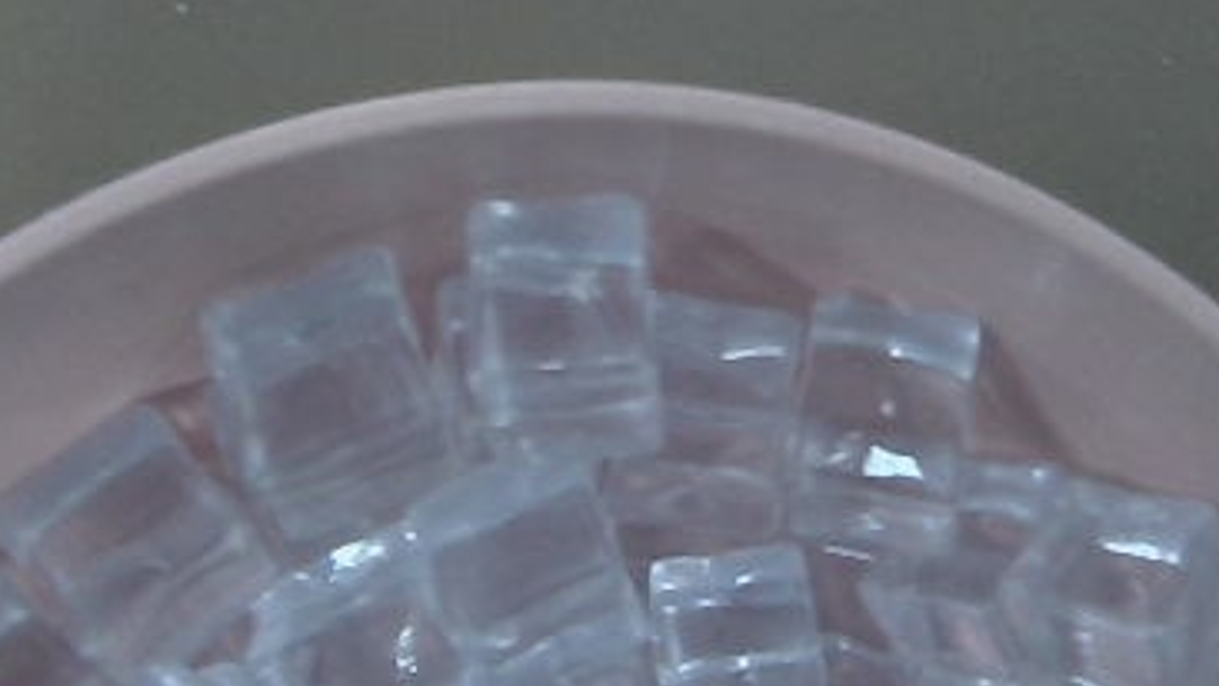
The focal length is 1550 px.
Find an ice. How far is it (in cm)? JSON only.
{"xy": [334, 407], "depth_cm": 17.8}
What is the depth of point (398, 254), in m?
0.17
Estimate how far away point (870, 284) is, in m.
0.18
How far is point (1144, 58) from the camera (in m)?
0.26
